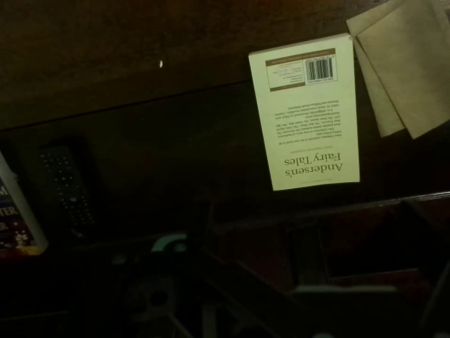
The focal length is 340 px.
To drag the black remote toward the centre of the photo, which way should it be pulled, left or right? right
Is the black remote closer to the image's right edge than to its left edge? no
